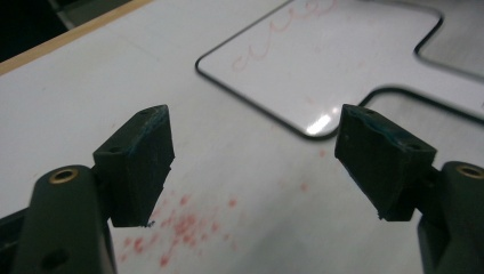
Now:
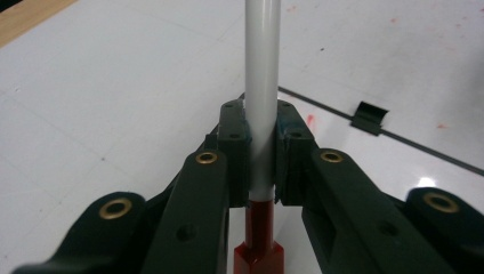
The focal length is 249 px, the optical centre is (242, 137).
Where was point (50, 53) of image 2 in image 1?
out of view
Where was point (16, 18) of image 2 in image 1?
out of view
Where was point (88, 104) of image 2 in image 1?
out of view
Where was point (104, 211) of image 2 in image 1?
on the gripper
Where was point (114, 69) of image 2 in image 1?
out of view
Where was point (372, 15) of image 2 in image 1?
out of view
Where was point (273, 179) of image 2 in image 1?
on the gripper
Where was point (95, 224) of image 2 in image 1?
on the gripper
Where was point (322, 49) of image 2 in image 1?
out of view
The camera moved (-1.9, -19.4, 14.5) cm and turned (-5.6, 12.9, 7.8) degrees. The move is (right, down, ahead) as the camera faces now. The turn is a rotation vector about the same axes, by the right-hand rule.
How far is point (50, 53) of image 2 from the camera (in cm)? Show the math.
Same point in image 1: out of view, so can't triangulate
Depth ≈ 19.6 cm
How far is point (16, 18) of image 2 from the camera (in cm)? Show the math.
Same point in image 1: out of view, so can't triangulate
Depth ≈ 25.7 cm
